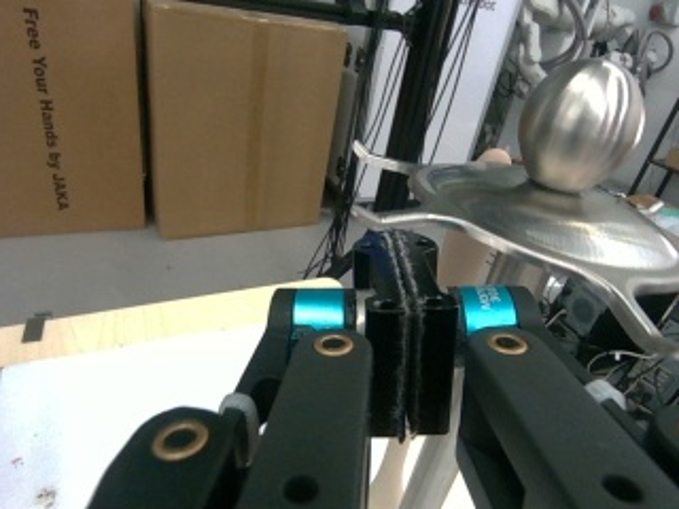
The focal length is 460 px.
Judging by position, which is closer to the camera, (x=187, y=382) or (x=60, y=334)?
(x=187, y=382)

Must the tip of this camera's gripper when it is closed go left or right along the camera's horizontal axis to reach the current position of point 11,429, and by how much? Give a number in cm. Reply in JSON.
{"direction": "left", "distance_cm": 33.9}

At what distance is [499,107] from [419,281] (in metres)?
3.02

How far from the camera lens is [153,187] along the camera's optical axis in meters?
1.85

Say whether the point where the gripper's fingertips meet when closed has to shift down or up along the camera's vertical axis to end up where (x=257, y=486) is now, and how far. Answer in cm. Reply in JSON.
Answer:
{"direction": "down", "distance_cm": 1.7}

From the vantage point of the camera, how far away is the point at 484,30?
6.866 feet

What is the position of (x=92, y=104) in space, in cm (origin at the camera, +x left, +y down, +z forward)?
(87.4, -52.9, 163.0)

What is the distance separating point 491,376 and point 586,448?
1.5 centimetres

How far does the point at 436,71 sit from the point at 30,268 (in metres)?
1.52

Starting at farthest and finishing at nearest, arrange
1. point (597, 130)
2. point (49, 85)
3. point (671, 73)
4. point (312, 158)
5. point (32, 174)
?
point (671, 73), point (312, 158), point (32, 174), point (49, 85), point (597, 130)

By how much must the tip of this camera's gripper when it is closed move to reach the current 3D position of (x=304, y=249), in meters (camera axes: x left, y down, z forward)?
(0.164, -0.030, 1.935)

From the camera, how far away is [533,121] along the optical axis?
0.410ft

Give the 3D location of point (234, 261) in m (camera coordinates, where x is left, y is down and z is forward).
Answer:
(0.425, 0.030, 1.878)

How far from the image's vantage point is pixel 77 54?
5.024 feet

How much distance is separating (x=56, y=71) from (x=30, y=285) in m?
0.73

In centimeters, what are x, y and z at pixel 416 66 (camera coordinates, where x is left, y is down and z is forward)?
(-21.4, -51.8, 126.5)

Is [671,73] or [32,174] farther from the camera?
[671,73]

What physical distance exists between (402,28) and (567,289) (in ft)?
3.31

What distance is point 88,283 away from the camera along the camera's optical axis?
5.333 feet

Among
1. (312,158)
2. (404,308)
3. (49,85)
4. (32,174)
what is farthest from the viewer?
(312,158)

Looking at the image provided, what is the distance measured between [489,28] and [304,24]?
906 millimetres

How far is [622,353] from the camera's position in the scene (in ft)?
4.70

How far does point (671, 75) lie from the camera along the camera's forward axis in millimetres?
2655

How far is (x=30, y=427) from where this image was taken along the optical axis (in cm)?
46.9

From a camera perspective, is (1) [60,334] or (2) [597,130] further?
(1) [60,334]

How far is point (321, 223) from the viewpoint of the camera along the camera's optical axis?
7.442ft

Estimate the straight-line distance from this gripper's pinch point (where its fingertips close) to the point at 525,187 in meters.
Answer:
0.06
